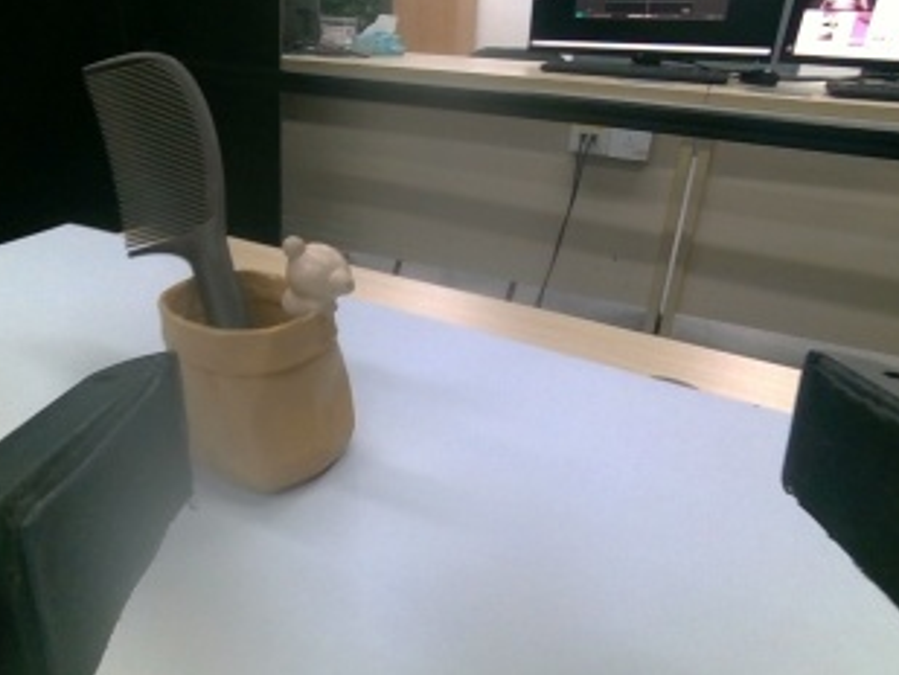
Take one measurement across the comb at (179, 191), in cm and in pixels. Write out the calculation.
Actual span ~ 4.9 cm
Edges: (119, 206), (221, 181)
Span in pixels = sqrt((221 - 119)**2 + (206 - 181)**2) = 105 px
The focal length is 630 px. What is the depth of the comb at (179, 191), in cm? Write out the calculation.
Depth = focal length * actual span / span in pixels = 630 * 4.9 / 105 = 29.4 cm
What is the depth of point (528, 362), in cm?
38.6
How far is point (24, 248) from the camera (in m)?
0.53
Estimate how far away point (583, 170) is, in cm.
144.5
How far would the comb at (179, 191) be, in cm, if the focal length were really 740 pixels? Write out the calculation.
Depth = focal length * actual span / span in pixels = 740 * 4.9 / 105 = 34.5 cm
